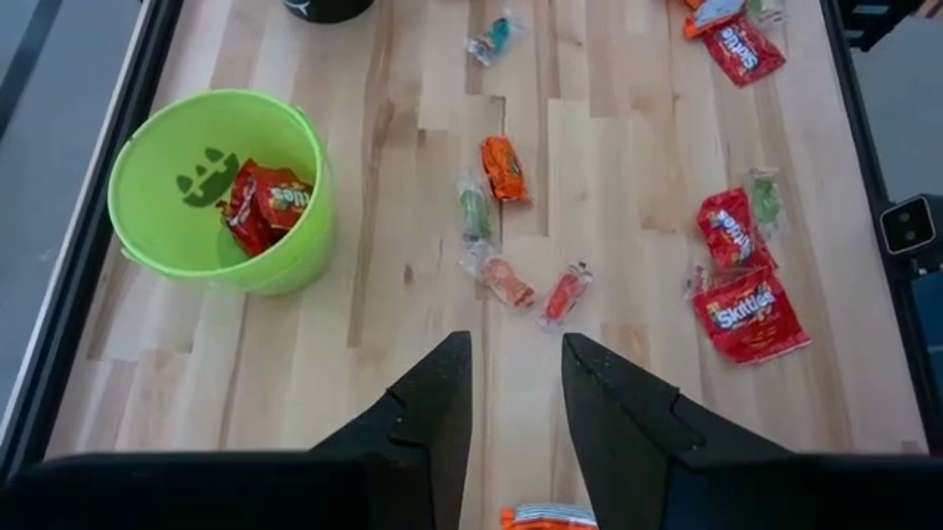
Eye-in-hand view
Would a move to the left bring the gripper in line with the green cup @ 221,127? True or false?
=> true
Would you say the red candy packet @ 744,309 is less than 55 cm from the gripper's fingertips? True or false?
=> true
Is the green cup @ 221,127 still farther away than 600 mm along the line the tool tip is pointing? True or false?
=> false
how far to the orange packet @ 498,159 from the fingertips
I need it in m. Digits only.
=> 0.365
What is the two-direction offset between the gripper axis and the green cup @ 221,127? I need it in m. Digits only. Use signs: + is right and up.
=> [-0.214, 0.033]
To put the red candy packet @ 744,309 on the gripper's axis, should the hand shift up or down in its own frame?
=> down
